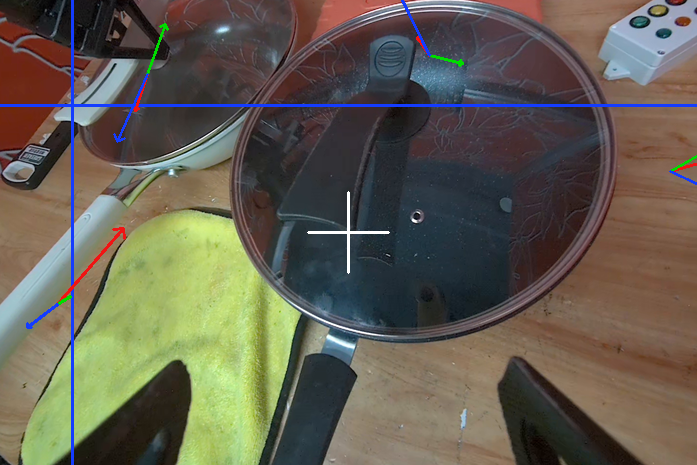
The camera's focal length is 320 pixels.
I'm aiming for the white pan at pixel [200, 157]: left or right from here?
The lateral correction needed for the white pan at pixel [200, 157] is to the left.
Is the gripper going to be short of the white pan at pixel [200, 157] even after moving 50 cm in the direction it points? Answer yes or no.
No
